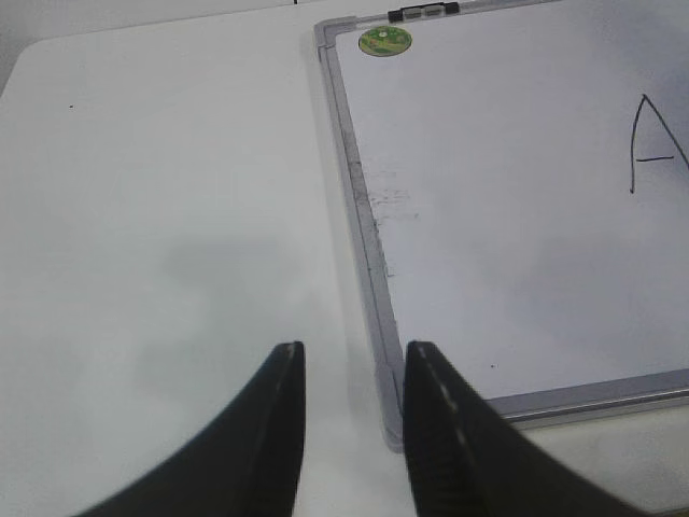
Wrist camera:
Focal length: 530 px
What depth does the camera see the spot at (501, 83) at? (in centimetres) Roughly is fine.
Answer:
47 cm.
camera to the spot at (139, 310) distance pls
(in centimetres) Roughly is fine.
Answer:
36 cm.
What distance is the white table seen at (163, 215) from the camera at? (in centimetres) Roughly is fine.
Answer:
42 cm.
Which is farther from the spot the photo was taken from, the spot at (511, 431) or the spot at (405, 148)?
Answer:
The spot at (405, 148).
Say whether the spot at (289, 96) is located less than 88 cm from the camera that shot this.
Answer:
Yes.
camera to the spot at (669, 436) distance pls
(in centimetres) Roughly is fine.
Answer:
29 cm.
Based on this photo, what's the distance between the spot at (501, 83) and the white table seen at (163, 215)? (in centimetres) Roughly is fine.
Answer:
31 cm.
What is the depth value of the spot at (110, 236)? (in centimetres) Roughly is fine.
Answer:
41 cm.
